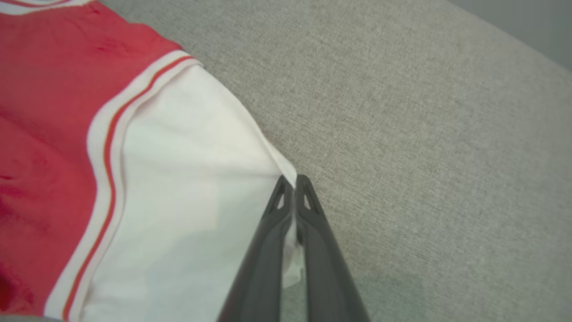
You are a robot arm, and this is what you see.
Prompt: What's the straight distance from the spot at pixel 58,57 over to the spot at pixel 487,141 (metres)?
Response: Looks like 0.270 m.

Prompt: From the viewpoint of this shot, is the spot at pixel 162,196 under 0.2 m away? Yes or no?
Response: yes

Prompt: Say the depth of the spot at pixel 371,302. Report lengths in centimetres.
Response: Its depth is about 12.0 cm.

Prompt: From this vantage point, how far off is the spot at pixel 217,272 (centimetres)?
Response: It's 11.0 cm away.

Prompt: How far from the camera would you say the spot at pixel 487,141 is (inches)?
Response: It's 5.5 in away.

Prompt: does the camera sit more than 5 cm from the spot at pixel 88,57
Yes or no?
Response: yes

